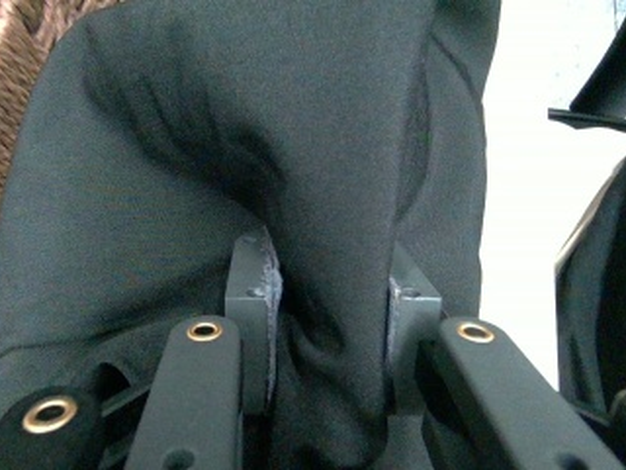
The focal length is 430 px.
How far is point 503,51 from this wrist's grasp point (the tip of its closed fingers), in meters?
0.24

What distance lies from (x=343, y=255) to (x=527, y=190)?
208mm

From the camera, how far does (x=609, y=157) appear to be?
0.35 m

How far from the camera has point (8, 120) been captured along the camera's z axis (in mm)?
205

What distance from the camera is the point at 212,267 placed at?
104mm

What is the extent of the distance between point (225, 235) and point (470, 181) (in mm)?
72

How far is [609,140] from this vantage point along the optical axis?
36.0 centimetres

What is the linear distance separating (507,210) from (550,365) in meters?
0.08

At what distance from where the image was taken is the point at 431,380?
7.5 centimetres

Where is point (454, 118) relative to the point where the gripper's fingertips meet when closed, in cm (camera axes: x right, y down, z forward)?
(4.2, -4.2, 1.6)

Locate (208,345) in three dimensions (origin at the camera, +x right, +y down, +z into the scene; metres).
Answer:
(-0.017, 0.018, 0.068)

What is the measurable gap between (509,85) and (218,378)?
0.898 ft

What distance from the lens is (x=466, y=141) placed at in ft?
0.42

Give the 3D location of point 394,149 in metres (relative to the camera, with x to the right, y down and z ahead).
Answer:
(0.015, -0.016, 0.083)

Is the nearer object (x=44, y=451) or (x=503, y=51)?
(x=44, y=451)

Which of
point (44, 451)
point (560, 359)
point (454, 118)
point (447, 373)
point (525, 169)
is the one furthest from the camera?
point (560, 359)

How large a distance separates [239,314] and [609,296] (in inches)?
11.77

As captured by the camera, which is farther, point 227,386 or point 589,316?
point 589,316

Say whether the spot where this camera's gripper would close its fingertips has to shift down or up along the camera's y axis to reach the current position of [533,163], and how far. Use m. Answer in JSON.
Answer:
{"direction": "up", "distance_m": 0.049}

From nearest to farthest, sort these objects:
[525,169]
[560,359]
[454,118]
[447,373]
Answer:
1. [447,373]
2. [454,118]
3. [525,169]
4. [560,359]

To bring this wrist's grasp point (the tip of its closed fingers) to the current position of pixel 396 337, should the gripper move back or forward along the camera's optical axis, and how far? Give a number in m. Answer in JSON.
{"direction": "back", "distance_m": 0.034}

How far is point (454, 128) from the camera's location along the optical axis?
12.9 centimetres

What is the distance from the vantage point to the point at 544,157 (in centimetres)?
25.8

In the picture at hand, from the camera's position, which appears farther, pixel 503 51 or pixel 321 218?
pixel 503 51

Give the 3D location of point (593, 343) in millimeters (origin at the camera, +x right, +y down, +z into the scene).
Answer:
(180, 70, 289)

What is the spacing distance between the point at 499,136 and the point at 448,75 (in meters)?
0.15

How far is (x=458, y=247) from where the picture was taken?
118mm
